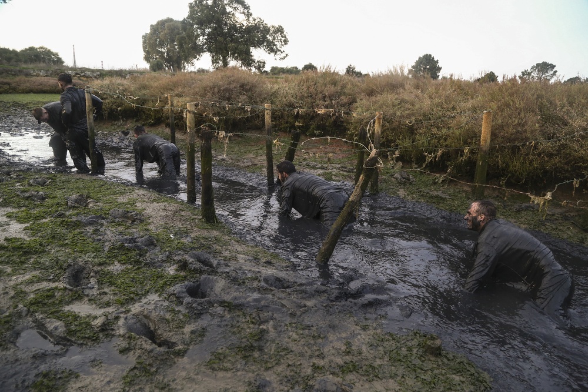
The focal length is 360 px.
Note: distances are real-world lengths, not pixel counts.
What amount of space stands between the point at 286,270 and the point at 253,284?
72 centimetres

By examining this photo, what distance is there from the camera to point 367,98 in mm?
12938

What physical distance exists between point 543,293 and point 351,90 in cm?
1115

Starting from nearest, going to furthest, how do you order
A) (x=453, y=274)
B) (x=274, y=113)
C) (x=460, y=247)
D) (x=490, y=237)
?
(x=490, y=237) → (x=453, y=274) → (x=460, y=247) → (x=274, y=113)

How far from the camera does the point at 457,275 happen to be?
5.36 m

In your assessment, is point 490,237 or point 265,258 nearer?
point 490,237

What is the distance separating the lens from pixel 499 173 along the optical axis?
26.9 ft

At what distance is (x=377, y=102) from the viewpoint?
37.9 feet

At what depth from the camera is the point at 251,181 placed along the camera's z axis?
10.6 meters

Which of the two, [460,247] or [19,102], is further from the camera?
[19,102]

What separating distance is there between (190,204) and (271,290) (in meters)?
4.07

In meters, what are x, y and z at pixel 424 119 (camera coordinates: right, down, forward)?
(3.79, -2.24, 10.34)

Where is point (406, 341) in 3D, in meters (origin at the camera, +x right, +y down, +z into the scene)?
(1.19, 1.54, 3.76)

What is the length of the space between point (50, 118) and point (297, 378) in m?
10.1

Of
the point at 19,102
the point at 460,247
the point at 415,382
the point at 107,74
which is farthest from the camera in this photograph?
the point at 107,74

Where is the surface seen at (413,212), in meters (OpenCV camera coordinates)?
(2.74, 0.38, 8.14)

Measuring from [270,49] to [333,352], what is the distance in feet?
111

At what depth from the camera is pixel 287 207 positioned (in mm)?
7238

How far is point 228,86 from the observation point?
47.2 ft

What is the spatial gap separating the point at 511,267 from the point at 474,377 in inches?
71.3

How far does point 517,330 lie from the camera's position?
4078mm

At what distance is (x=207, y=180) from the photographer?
6.31 meters

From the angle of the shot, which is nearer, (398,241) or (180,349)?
(180,349)
